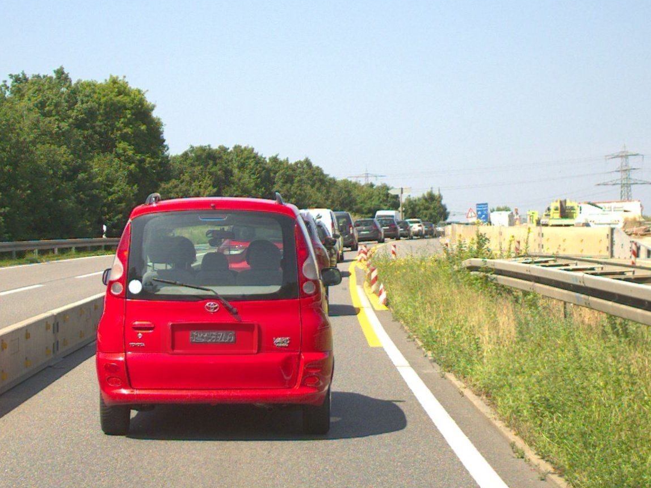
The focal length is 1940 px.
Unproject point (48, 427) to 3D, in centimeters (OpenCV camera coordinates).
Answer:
(-200, 132, 1400)

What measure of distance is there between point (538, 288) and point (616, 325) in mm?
3742

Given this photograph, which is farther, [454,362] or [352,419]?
[454,362]

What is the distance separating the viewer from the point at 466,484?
37.1 ft

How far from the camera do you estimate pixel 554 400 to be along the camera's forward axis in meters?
12.9

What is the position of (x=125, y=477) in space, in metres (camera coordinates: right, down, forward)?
(-1.18, 1.36, 11.38)

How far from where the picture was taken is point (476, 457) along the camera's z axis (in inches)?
492

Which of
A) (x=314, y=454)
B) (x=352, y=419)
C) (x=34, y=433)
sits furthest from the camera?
(x=352, y=419)

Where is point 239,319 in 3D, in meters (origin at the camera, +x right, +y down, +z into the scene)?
(-0.58, 0.50, 13.03)

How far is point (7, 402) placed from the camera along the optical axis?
15.9 m

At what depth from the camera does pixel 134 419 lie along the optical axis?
13.1m

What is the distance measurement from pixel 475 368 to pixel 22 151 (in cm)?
6349

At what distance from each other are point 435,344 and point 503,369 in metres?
5.98

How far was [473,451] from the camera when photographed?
12.8 metres

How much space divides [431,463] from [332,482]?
0.92 meters

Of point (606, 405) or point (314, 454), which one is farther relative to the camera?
point (314, 454)

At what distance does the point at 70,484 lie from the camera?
36.5ft

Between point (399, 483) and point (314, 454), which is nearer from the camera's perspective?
point (399, 483)

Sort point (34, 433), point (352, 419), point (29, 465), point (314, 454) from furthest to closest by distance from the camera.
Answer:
point (352, 419) → point (34, 433) → point (314, 454) → point (29, 465)

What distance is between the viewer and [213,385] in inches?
504

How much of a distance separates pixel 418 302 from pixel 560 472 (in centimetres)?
1764

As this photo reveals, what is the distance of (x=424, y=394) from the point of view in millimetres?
16920

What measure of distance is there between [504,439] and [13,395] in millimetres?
4663
